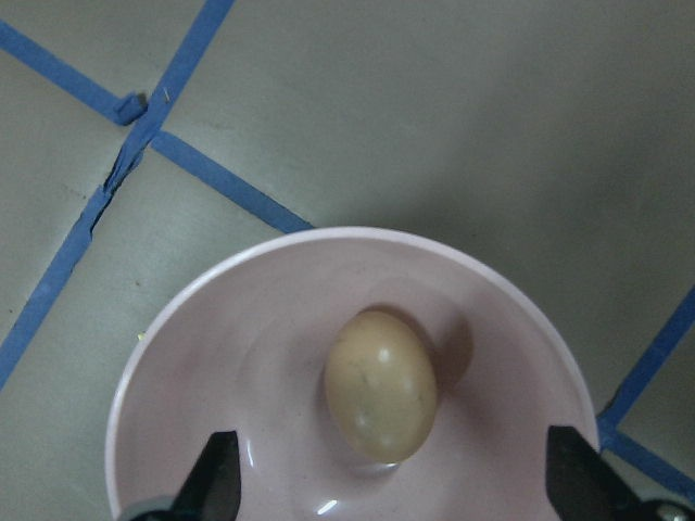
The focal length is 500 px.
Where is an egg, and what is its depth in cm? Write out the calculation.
Position in the image: (380, 384)
Endpoints: (380, 312), (380, 461)
Span in pixels = 461 - 312 = 149 px
Actual span ≈ 5.5 cm
Distance = focal length * actual span / span in pixels = 500 * 5.5 / 149 = 18.5 cm
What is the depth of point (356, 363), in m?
0.181
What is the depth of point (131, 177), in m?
0.212
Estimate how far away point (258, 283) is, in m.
0.181
